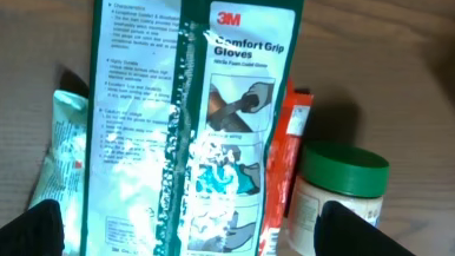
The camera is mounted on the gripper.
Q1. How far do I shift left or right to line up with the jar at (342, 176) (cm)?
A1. 11.5 centimetres right.

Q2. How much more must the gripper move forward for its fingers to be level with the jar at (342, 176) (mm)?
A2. About 152 millimetres.

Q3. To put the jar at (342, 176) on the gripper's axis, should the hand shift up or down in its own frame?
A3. Down.

